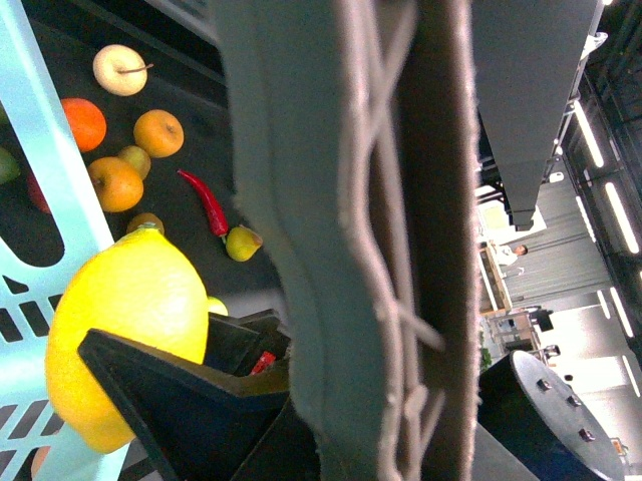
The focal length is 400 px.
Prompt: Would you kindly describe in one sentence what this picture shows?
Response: A black gripper holds a yellow, lemon-like object beside a light blue slotted container, with assorted fruits and a red chili pepper on a dark surface and a brightly lit room in the background.

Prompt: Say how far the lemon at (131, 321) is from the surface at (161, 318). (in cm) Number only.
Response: 1.0

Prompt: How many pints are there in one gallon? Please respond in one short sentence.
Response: There are eight pints in one gallon.

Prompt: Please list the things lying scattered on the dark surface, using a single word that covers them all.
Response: Produce

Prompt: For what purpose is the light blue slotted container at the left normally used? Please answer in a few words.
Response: Holding or carrying items

